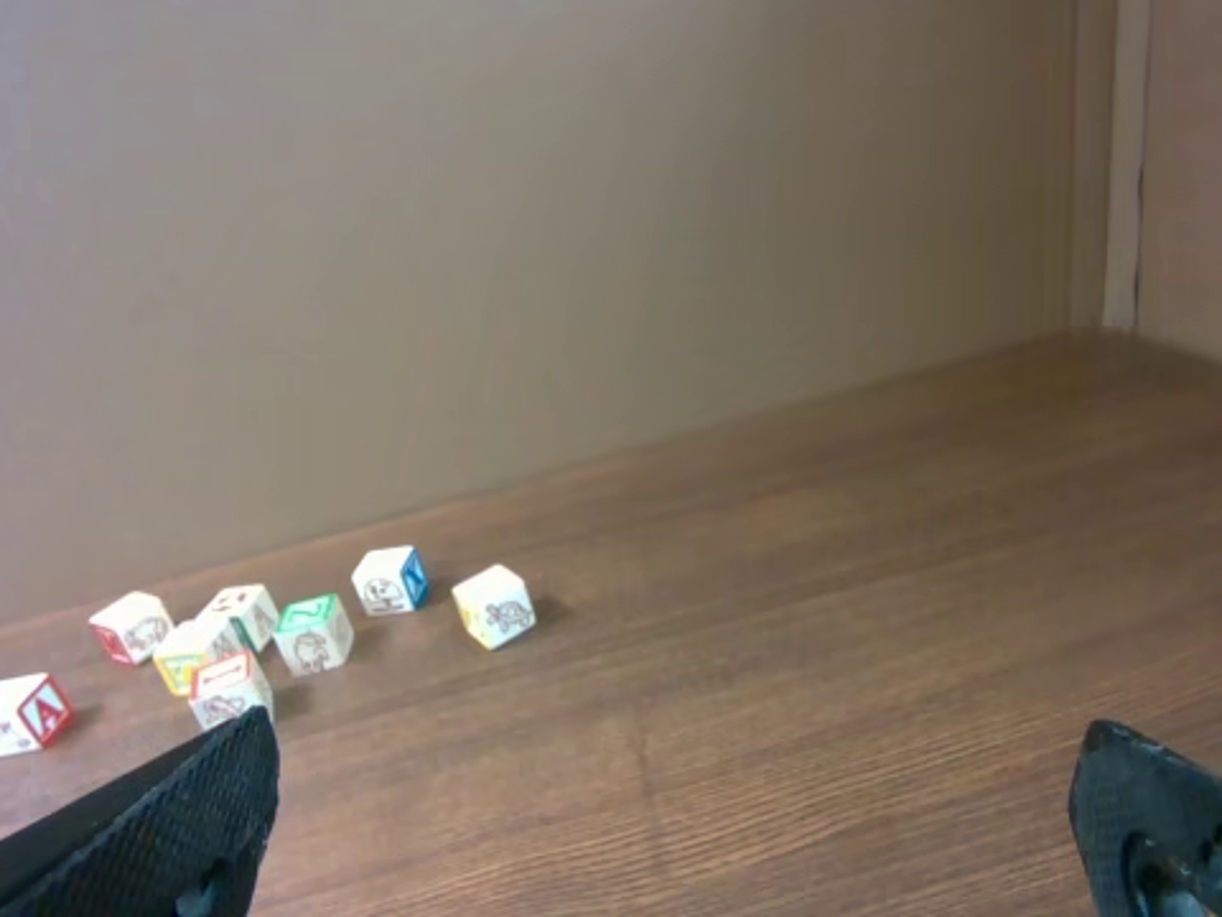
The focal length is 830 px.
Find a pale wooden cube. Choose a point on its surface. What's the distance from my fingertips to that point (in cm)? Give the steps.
Where the fingertips would meet: at (672, 759), depth ≈ 9.5 cm
Pale wooden cube: at (131, 625), depth ≈ 49.2 cm
Forward = object depth - fingertip depth = 49.2 - 9.5 = 39.7 cm
Right of the fingertips ≈ -32.7 cm
Down from the fingertips ≈ 6.7 cm
Distance = √(forward² + right² + down²) = √(39.7² + (-32.7)² + 6.7²) = 51.9 cm
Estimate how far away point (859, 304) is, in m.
0.653
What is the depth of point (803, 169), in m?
0.599
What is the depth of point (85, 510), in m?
0.567
